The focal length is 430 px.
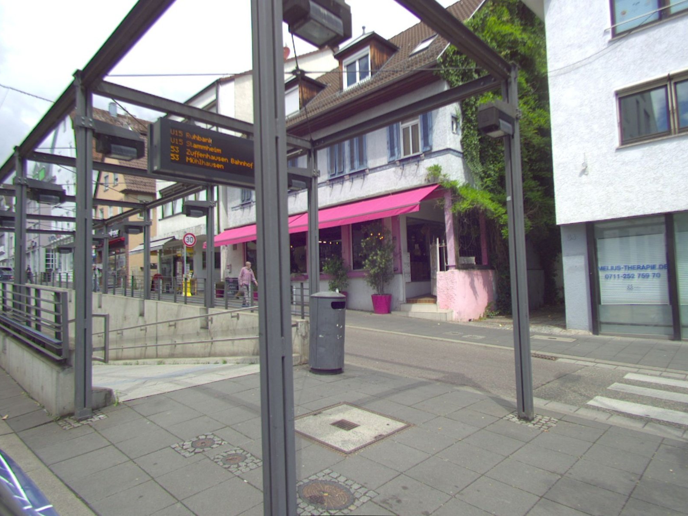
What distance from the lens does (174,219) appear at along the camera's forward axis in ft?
82.8

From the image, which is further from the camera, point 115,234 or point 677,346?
point 115,234

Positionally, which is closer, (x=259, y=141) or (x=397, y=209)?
(x=259, y=141)

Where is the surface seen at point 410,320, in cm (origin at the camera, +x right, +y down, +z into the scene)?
(185, 167, 1189)

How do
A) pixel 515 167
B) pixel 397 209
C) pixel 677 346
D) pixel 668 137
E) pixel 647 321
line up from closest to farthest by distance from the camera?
pixel 515 167
pixel 677 346
pixel 668 137
pixel 647 321
pixel 397 209

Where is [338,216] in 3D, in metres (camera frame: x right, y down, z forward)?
(-0.18, -1.31, 13.82)

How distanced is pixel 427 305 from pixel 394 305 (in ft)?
4.05

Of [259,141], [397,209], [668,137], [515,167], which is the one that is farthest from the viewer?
[397,209]

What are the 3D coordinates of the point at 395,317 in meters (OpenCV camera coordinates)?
(1.48, 1.64, 12.27)

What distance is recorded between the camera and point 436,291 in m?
13.3

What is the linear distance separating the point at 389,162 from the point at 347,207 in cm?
201

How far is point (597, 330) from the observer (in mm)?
9670

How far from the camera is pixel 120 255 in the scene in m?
31.1

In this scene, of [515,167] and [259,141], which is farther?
[515,167]

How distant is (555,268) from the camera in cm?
1637

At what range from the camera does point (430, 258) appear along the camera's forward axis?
15.5 metres

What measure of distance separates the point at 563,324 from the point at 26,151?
11344 mm

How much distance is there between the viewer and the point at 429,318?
1214 centimetres

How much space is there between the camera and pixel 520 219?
4.09m

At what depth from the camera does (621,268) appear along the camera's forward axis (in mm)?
9601

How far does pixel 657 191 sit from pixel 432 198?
285 inches

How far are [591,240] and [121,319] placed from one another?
11.6 metres

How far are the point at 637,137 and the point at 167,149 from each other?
940 cm
